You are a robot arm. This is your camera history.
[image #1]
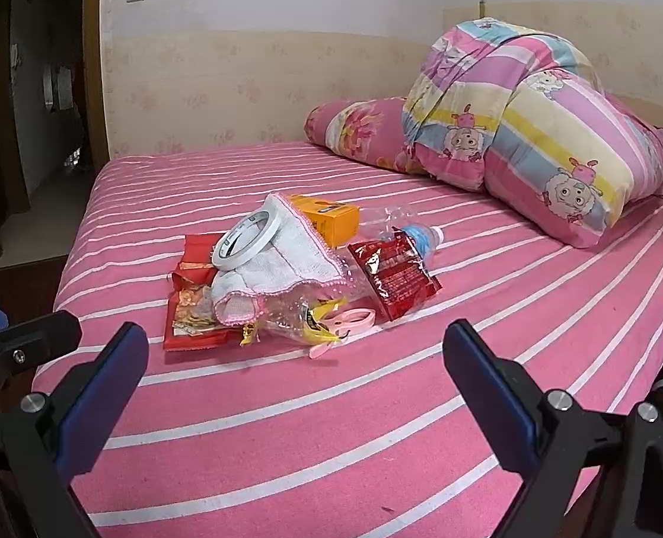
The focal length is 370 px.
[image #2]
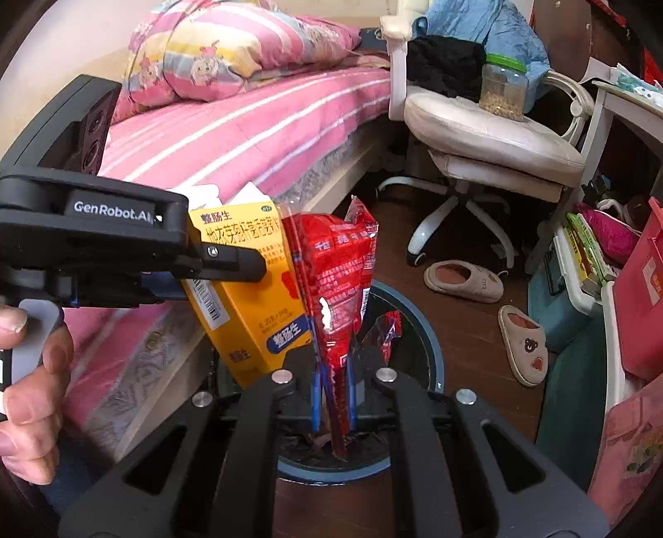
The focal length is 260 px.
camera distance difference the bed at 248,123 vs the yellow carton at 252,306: 9 inches.
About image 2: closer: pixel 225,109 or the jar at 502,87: Pixel 225,109.
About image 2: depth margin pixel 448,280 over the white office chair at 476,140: 12 inches.
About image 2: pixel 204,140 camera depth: 13 inches.
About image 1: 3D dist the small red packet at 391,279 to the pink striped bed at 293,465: 9 inches.
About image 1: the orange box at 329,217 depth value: 18 inches.
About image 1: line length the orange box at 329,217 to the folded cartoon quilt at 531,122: 19 inches.
